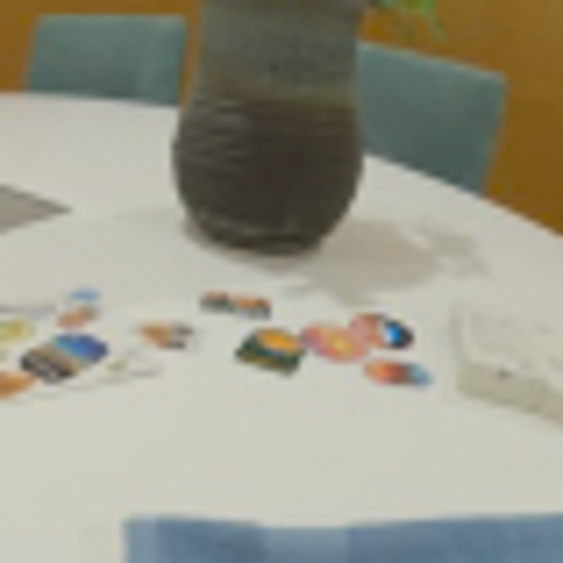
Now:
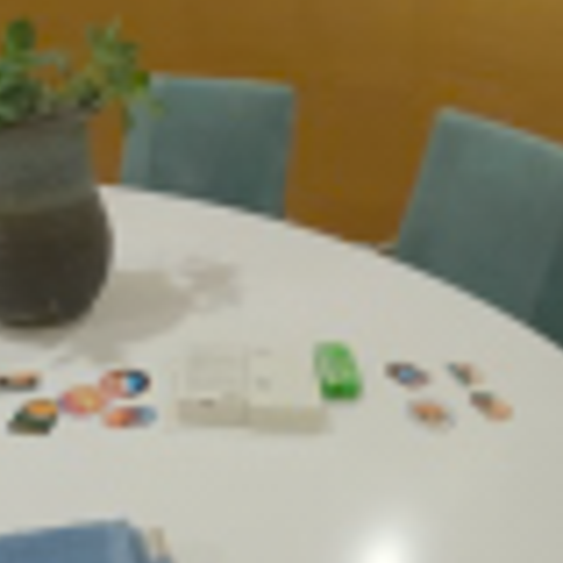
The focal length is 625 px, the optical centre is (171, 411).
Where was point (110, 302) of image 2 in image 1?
[342, 243]
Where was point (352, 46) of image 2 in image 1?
[541, 61]
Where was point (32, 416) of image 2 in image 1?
[264, 348]
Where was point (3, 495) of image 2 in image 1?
[235, 442]
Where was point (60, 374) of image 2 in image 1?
[296, 306]
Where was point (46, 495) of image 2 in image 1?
[300, 453]
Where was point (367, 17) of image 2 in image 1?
[558, 35]
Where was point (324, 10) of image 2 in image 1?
[516, 20]
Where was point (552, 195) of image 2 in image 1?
out of view
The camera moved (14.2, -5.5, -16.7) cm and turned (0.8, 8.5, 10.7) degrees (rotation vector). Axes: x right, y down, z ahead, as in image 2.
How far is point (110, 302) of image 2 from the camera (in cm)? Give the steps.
In image 1: (342, 243)
Lens distortion: too large to triangulate
Depth by eye ~ 88.1 cm
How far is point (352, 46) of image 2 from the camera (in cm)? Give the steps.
In image 1: (541, 61)
Lens distortion: too large to triangulate
Depth by eye ~ 224.3 cm
